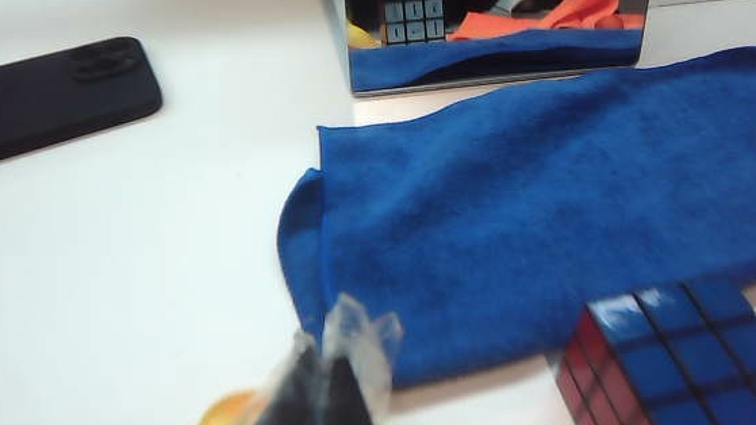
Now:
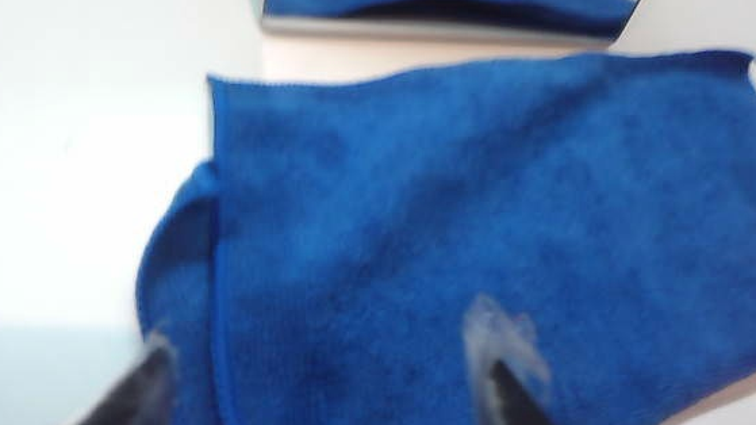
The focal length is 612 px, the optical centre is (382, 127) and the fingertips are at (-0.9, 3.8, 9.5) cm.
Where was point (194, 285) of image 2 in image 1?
[310, 239]
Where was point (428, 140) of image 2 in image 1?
[460, 140]
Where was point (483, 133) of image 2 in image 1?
[501, 131]
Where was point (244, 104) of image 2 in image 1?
[338, 137]
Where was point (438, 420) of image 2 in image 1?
[471, 307]
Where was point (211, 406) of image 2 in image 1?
[321, 300]
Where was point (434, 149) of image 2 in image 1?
[464, 145]
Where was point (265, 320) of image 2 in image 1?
[350, 249]
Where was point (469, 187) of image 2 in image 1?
[495, 169]
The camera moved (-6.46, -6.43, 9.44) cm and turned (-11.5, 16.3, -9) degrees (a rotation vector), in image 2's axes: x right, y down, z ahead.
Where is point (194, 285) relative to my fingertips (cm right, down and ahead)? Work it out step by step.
Same point in image 1: (310, 239)
Lens distortion: small
With the camera's turn undone = (310, 239) rotated by (11.5, -16.3, 9) degrees = (116, 91)
Parallax in y = 91 - 285 = -194 px
Pixels from centre = 91 - 127 = -36 px
Depth = (focal length × move down - pixels from centre × move ahead) / parallax = (612 × (-6.43) - (-36) × 9.44) / (-194) = (-3935.16 - (-339.84)) / (-194) = -3595.32 / (-194) = 18.5 cm
Right of the camera = (x - centre x) × depth / focal length = (194 - 382) × 18.5 / 612 = -5.7 cm
Down from the camera = (y - centre y) × depth / focal length = (285 - 127) × 18.5 / 612 = 4.8 cm
Offset = (right, down, depth) - fingertips = (-5.7, 4.8, 18.5) - (-0.9, 3.8, 9.5) = (-4.8, 1.0, 9.0) cm
Would closing now pinch that exact spot? no
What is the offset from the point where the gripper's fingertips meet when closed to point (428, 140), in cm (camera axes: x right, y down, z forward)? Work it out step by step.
Same point in image 1: (460, 140)
Lens distortion: small
With the camera's turn undone = (460, 140) rotated by (11.5, -16.3, 9) degrees = (291, 14)
Parallax in x = 291 - 428 = -137 px
Pixels from centre = 291 - 382 = -91 px
Depth = (focal length × move right - pixels from centre × move ahead) / parallax = (612 × (-6.46) - (-91) × 9.44) / (-137) = (-3953.52 - (-859.04)) / (-137) = -3094.48 / (-137) = 22.6 cm
Right of the camera = (x - centre x) × depth / focal length = (428 - 382) × 22.6 / 612 = 1.7 cm
Down from the camera = (y - centre y) × depth / focal length = (140 - 127) × 22.6 / 612 = 0.5 cm
Offset = (right, down, depth) - fingertips = (1.7, 0.5, 22.6) - (-0.9, 3.8, 9.5) = (2.6, -3.3, 13.1) cm
Would closing now pinch that exact spot? no
